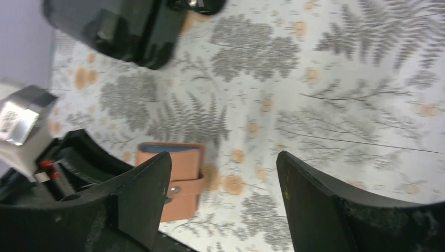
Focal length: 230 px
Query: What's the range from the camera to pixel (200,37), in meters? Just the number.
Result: 0.331
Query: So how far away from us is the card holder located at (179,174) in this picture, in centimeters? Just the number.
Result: 25.8
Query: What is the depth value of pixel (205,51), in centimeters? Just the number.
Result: 32.6
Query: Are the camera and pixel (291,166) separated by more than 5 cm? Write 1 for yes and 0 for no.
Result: 1
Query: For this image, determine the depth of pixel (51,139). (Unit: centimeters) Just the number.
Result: 22.2
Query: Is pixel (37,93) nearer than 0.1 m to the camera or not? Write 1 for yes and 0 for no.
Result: 0
